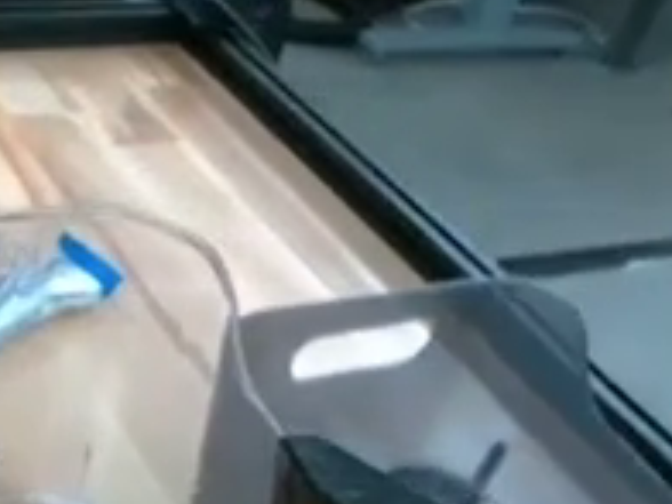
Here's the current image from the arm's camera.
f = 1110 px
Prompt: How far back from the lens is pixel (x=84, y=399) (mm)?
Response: About 398 mm.

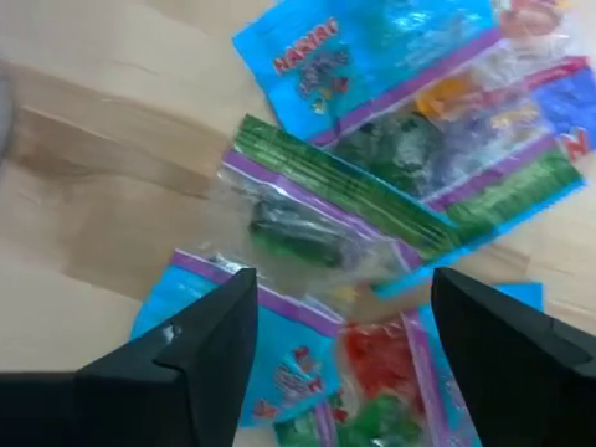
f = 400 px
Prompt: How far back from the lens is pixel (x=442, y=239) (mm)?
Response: About 124 mm.

